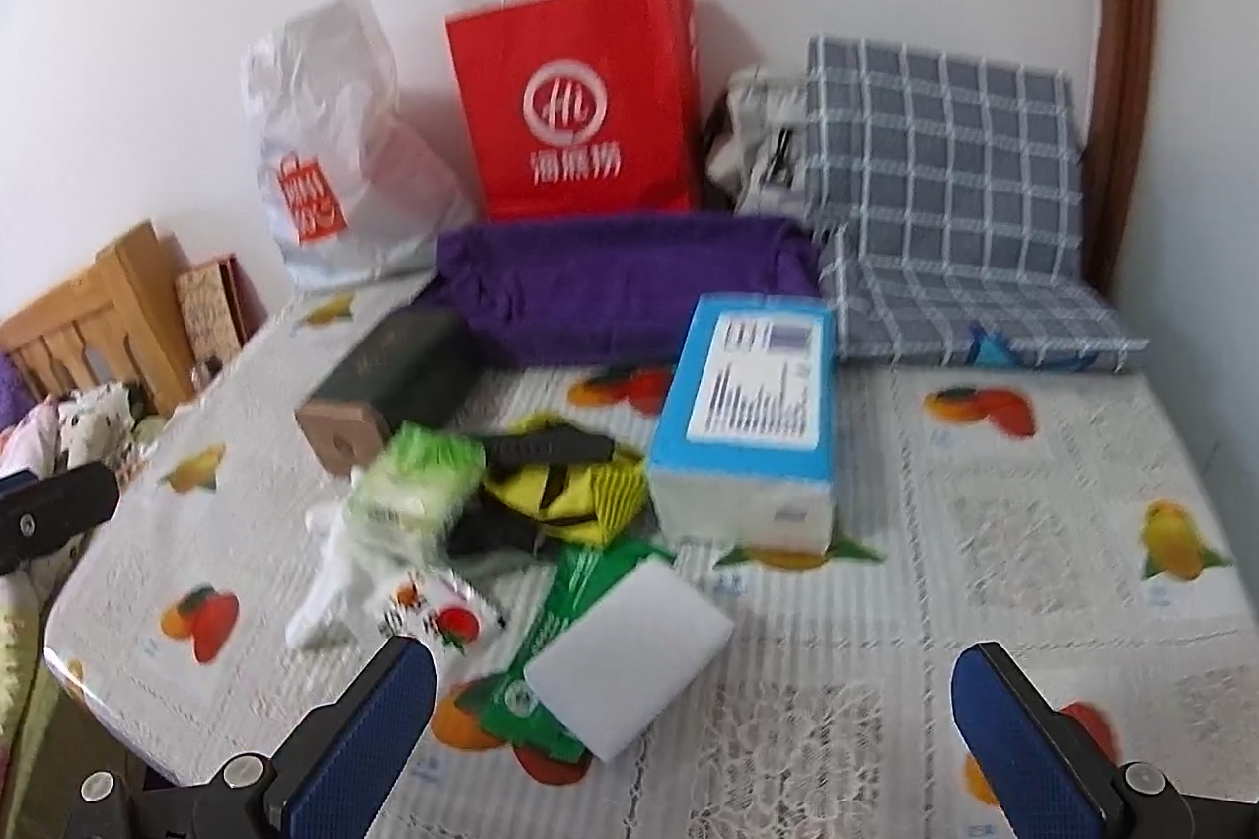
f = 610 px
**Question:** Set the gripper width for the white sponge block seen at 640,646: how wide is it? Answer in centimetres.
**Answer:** The white sponge block seen at 640,646 is approximately 5.1 cm in width.

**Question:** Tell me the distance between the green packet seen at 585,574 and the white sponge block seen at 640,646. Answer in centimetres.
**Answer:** The distance separating the green packet seen at 585,574 and the white sponge block seen at 640,646 is roughly 6.5 cm.

